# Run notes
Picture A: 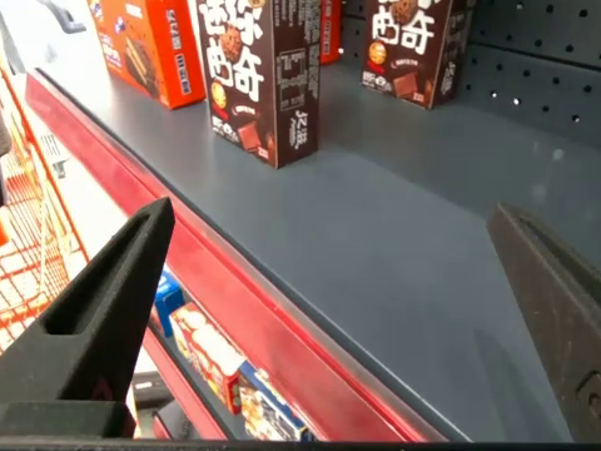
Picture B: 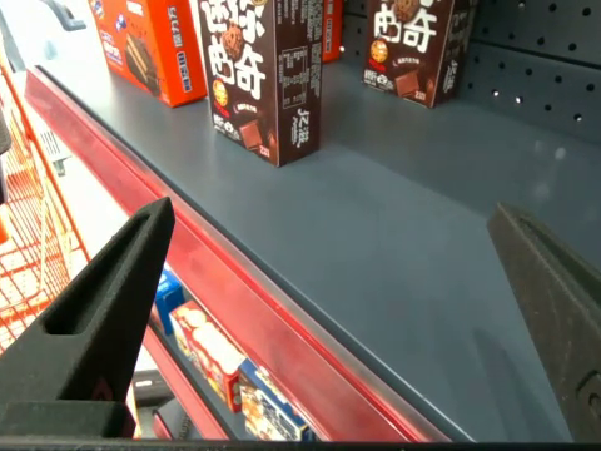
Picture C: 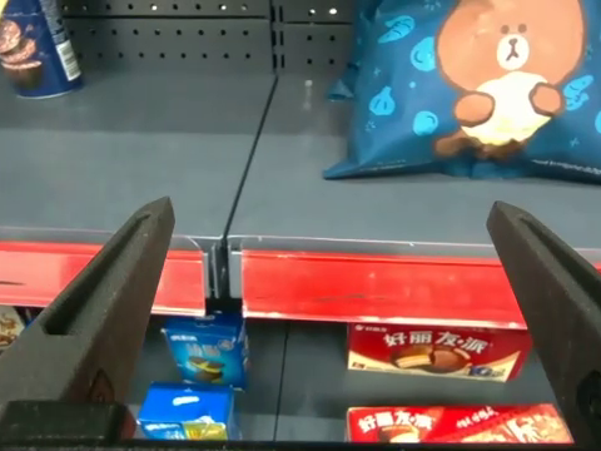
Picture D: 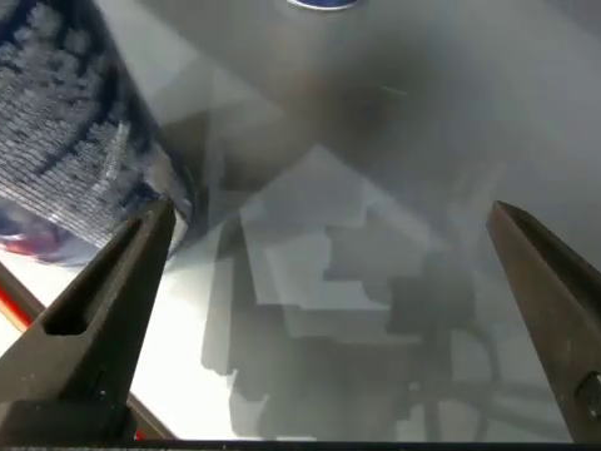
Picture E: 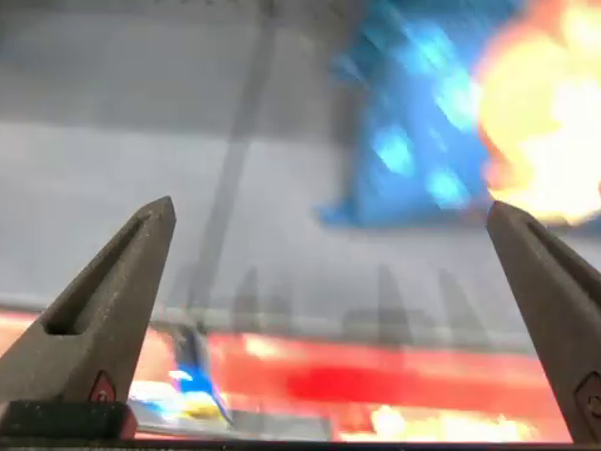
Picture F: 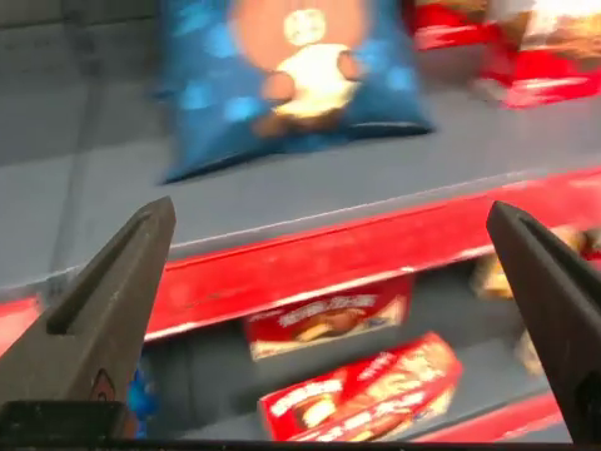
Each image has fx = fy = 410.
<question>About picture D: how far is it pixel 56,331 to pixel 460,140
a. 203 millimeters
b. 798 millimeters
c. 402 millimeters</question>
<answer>a</answer>
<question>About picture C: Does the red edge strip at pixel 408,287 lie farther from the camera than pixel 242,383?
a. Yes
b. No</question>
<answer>b</answer>
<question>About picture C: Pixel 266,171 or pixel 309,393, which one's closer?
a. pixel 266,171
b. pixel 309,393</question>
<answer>a</answer>
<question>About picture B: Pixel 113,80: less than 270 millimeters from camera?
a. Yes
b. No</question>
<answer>b</answer>
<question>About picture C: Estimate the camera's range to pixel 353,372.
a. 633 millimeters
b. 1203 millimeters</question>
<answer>a</answer>
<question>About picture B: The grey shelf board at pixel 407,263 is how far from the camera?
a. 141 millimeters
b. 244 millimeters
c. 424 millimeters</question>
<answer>b</answer>
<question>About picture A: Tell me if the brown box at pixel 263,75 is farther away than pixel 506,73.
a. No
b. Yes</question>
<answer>a</answer>
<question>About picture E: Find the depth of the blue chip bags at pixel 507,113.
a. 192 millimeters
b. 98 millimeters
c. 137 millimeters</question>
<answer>a</answer>
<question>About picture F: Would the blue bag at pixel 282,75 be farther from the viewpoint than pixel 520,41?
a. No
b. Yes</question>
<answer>a</answer>
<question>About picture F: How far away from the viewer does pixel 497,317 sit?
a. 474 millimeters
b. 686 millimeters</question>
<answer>b</answer>
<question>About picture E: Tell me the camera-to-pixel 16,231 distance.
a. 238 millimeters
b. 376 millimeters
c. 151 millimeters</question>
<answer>a</answer>
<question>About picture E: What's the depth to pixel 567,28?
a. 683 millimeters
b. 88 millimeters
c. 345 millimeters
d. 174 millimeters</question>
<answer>d</answer>
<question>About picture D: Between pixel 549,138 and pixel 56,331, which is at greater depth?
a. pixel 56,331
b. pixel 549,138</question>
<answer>b</answer>
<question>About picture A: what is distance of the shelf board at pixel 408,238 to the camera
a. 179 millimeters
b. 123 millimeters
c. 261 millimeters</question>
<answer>c</answer>
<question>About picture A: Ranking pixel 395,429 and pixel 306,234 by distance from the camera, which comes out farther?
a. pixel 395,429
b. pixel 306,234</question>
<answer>b</answer>
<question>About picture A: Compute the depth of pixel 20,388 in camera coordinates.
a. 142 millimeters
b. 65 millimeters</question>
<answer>b</answer>
